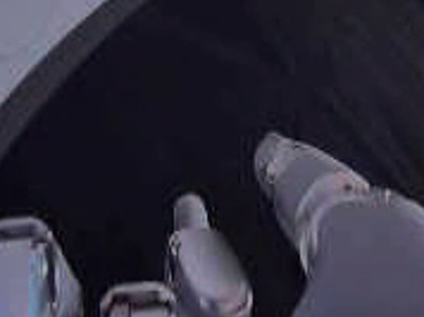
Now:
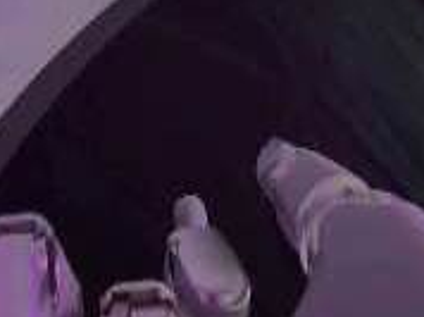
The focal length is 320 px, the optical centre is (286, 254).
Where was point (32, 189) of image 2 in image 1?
[32, 180]
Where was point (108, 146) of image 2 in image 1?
[107, 139]
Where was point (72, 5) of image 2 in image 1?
out of view
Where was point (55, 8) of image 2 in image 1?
out of view
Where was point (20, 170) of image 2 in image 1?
[19, 161]
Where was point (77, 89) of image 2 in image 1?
[77, 82]
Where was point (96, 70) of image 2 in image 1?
[96, 63]
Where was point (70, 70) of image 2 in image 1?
[70, 63]
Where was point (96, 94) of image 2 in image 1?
[96, 87]
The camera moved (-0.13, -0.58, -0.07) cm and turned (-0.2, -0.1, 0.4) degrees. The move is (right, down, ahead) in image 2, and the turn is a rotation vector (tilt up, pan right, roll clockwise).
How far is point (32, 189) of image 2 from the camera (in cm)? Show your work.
In image 1: (32, 180)
Lens distortion: too large to triangulate
Depth by eye ≈ 22.6 cm
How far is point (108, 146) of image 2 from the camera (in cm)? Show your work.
In image 1: (107, 139)
Lens distortion: too large to triangulate
Depth by eye ≈ 29.2 cm
